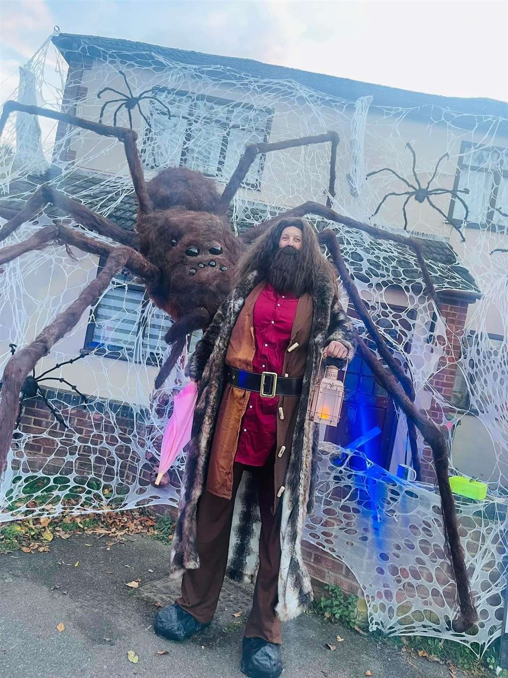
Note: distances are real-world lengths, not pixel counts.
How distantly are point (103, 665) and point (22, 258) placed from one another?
255cm

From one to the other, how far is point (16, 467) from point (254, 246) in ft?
8.94

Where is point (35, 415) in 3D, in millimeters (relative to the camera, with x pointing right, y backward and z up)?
(-1899, -4168, -668)

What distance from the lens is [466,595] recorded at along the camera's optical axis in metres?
2.72

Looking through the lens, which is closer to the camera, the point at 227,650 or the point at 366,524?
the point at 227,650

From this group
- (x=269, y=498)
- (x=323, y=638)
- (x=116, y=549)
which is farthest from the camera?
(x=116, y=549)

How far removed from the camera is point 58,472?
387 centimetres

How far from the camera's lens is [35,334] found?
3.59 m

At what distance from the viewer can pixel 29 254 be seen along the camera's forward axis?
11.2 feet

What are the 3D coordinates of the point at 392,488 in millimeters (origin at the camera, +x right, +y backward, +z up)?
(869, -3020, -940)

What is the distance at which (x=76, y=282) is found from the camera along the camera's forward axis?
189 inches

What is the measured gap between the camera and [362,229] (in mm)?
3217

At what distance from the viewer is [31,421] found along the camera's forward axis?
4129mm

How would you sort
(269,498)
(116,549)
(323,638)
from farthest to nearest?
(116,549) → (323,638) → (269,498)

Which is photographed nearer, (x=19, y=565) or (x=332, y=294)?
(x=332, y=294)

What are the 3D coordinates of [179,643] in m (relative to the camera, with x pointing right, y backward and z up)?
(-0.38, -2.43, -1.54)

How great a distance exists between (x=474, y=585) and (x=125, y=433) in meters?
2.54

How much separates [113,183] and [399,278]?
6.83 ft

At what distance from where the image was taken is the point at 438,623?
2.79m

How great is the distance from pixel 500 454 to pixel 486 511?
0.37m

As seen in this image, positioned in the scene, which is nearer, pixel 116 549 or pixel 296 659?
pixel 296 659

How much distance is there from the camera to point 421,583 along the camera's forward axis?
2830 millimetres

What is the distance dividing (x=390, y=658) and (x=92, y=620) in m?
1.65
